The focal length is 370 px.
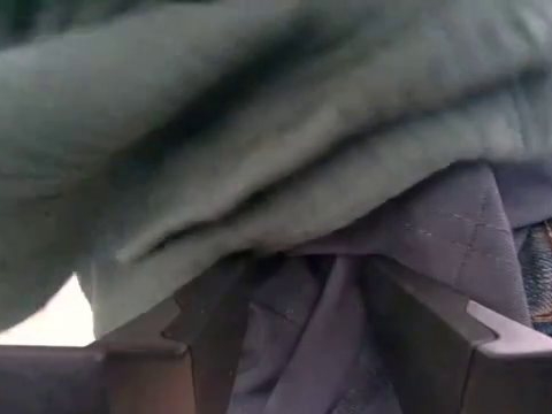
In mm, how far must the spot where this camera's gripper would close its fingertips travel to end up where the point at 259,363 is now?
29

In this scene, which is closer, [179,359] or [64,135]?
[179,359]

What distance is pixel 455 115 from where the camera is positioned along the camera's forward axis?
0.259 ft

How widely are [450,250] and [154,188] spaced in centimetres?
7.0

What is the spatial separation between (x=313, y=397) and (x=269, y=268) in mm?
34

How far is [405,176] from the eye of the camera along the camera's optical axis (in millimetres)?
79

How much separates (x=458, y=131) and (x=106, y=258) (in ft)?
0.296

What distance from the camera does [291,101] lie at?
78mm

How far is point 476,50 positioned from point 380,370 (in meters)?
0.075

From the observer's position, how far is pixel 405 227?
0.089 m

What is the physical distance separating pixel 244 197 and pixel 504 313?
6.2cm

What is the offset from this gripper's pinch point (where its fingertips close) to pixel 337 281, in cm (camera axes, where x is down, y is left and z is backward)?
(0.0, -0.6, 1.4)

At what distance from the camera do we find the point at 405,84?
0.241ft

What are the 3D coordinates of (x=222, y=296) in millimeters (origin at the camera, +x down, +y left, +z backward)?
(18, 11, -75)

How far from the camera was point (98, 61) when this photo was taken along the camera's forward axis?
72 millimetres

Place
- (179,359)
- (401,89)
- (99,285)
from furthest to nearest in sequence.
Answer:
(99,285), (401,89), (179,359)

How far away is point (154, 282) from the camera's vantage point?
0.308 ft

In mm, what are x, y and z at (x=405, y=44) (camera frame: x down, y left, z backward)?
(-32, -25, -73)

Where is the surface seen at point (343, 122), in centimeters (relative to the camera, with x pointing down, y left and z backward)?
(-1.7, -1.4, -7.6)

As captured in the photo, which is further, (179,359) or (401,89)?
(401,89)

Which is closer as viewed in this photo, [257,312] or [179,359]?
[179,359]

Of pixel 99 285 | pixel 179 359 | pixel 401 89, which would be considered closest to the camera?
pixel 179 359

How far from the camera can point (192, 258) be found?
0.091 m

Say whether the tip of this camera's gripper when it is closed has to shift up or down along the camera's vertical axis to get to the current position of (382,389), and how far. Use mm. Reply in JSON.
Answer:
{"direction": "down", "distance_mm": 26}

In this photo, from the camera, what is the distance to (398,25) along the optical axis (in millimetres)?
73

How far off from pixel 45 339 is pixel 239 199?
0.251m

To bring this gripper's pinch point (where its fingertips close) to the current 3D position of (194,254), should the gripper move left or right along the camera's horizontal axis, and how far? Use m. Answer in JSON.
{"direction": "left", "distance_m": 0.030}
